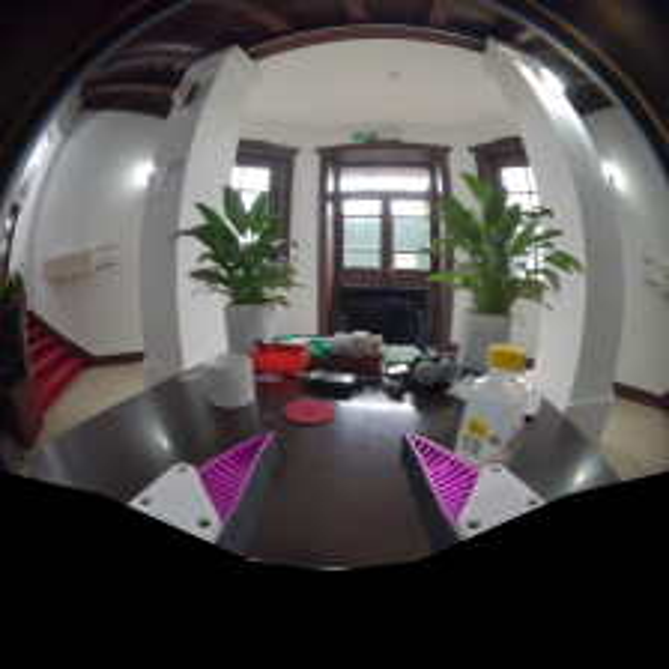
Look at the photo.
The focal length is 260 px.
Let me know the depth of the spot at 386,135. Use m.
Maybe 2.86 metres.
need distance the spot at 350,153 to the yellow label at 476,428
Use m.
Roughly 3.95 metres.
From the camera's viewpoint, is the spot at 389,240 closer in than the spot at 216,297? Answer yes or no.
no
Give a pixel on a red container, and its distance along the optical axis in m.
282,362, 0.62 metres
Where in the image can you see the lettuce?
I can't see the lettuce here.
